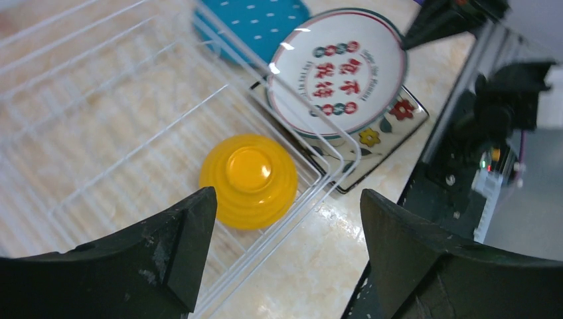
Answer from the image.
Operator: Report the depth value at the yellow bowl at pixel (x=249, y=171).
a: 13.0 in
b: 28.1 in
Robot: a
Operator: In order to align with the yellow bowl, should the arm translate left or right?
a: right
b: left
Robot: b
Operator: How far ahead along the tool axis is the dish rack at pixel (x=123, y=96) from the TCP?
a: 10.2 in
b: 17.6 in
Robot: a
